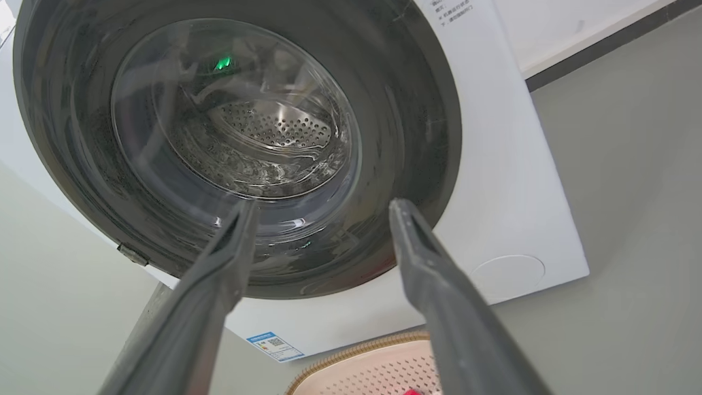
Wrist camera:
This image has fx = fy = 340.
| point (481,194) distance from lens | 0.443 m |
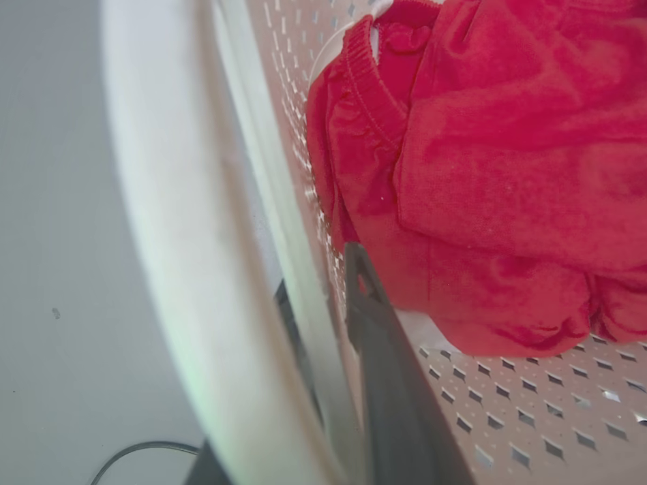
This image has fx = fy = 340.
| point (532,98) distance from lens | 0.169 m |
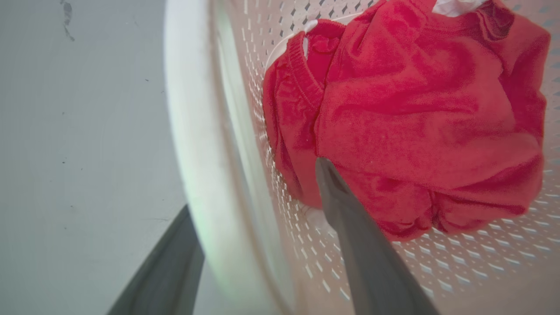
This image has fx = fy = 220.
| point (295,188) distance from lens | 0.195 m |
